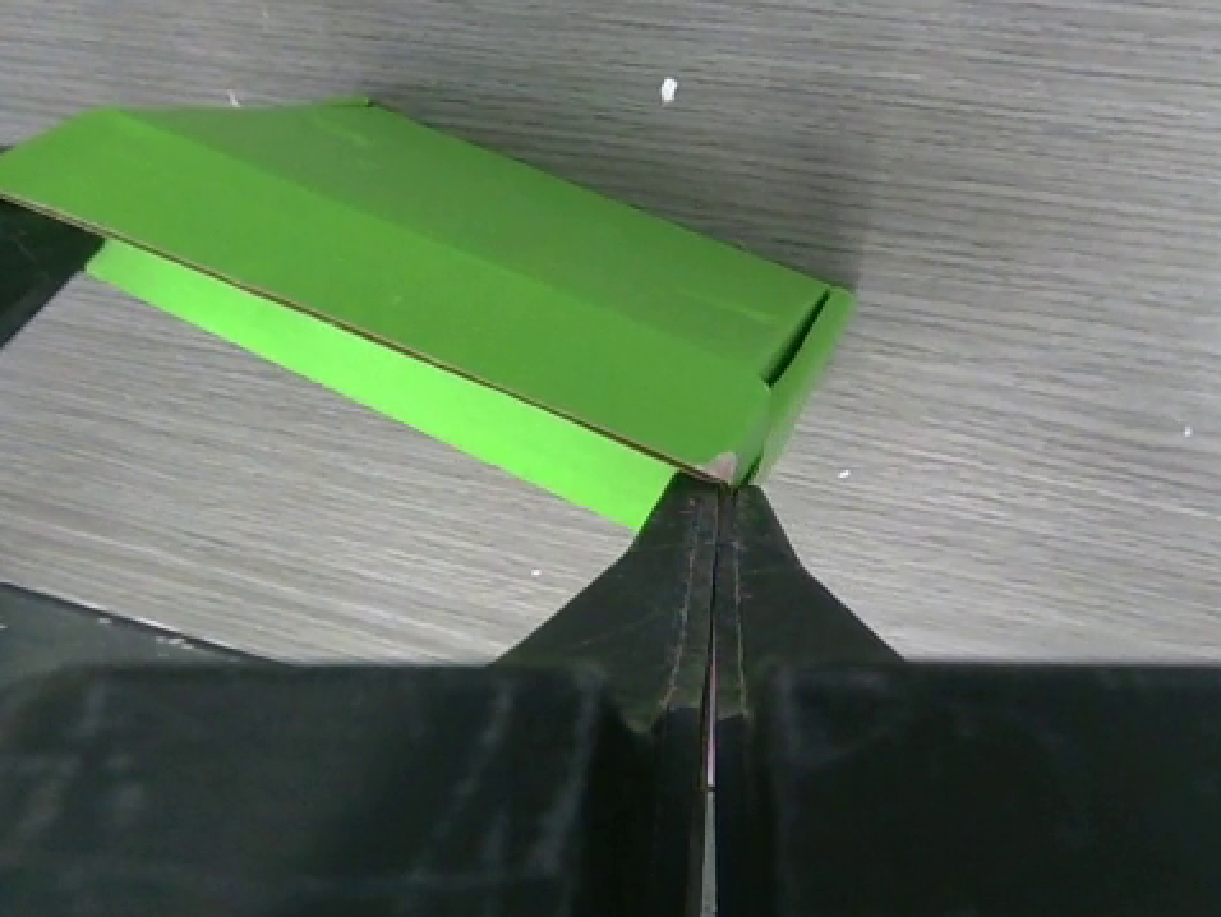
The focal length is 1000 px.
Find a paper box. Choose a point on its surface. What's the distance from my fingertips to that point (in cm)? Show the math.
Where the fingertips would meet: pixel (715, 503), depth ≈ 14.9 cm
Paper box: pixel (591, 346), depth ≈ 14.7 cm
Ahead = object depth - fingertip depth = 14.7 - 14.9 = -0.2 cm
Right of the fingertips ≈ -1.8 cm
Down from the fingertips ≈ -2.3 cm
Distance = sqrt(ahead^2 + right^2 + down^2) = sqrt((-0.2)^2 + (-1.8)^2 + (-2.3)^2) = 2.9 cm
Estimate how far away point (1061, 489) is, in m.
0.225
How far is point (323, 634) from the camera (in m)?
0.304
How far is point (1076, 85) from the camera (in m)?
0.195
